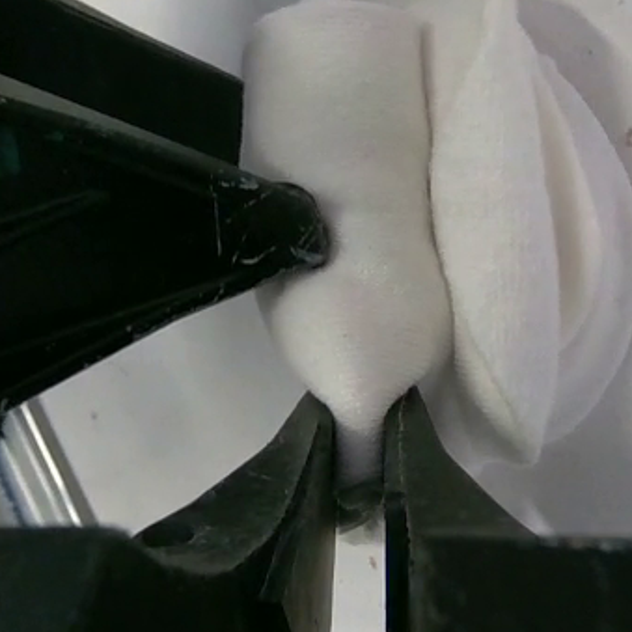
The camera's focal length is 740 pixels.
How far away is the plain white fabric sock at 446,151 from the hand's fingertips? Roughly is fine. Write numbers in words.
five centimetres
